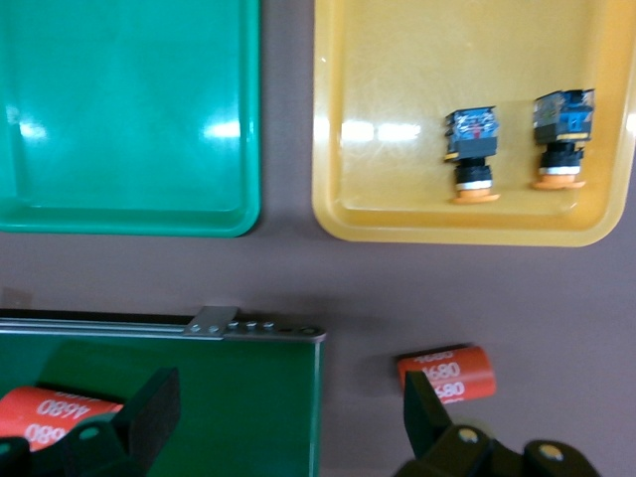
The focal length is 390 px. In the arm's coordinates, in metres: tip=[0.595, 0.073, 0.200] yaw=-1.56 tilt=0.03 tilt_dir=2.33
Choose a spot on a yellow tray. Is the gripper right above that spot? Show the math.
Yellow tray: at (400, 64)
Where the gripper would land: (312, 273)
Gap right in the image ≈ 0.079 m
Gap up in the image ≈ 0.186 m
Image right, in the arm's axes = (cos(yaw), sin(yaw)) = (cos(-1.56), sin(-1.56)) = (0.011, -1.000)
Image up, in the arm's axes = (-sin(yaw), cos(yaw)) = (1.000, 0.011)
Move = gap right · image right + gap up · image up = 0.079 · (0.011, -1.000) + 0.186 · (1.000, 0.011) = (0.187, -0.077) m
New position = tip + move = (0.595, 0.073) + (0.187, -0.077) = (0.782, -0.004) m
Length of the move = √(0.187² + (-0.077)²) = 0.202 m
Lined up (within 0.02 m)? 0.202 ≥ 0.02, so no
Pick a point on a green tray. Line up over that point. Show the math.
Green tray: at (129, 98)
Where the gripper would land: (312, 273)
Gap right in the image ≈ -0.161 m
Gap up in the image ≈ 0.161 m
Image right, in the arm's axes = (cos(yaw), sin(yaw)) = (cos(-1.56), sin(-1.56)) = (0.011, -1.000)
Image up, in the arm's axes = (-sin(yaw), cos(yaw)) = (1.000, 0.011)
Move = gap right · image right + gap up · image up = -0.161 · (0.011, -1.000) + 0.161 · (1.000, 0.011) = (0.159, 0.163) m
New position = tip + move = (0.595, 0.073) + (0.159, 0.163) = (0.754, 0.236) m
Length of the move = √(0.159² + 0.163²) = 0.228 m
Already lined up (within 0.02 m)? 0.228 ≥ 0.02, so no
